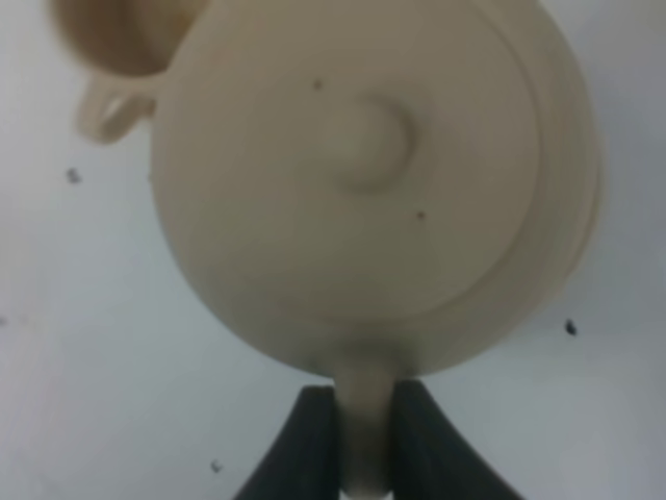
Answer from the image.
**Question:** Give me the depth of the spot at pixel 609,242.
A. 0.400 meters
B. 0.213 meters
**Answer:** B. 0.213 meters

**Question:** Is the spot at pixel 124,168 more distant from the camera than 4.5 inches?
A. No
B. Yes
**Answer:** B. Yes

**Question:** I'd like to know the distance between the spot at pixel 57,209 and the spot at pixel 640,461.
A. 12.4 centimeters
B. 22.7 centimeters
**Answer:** B. 22.7 centimeters

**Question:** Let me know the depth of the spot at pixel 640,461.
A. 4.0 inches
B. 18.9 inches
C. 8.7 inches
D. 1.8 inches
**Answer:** C. 8.7 inches

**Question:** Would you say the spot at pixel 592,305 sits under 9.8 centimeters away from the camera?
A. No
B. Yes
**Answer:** A. No

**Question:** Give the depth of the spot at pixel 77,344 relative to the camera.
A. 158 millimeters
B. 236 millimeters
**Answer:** B. 236 millimeters

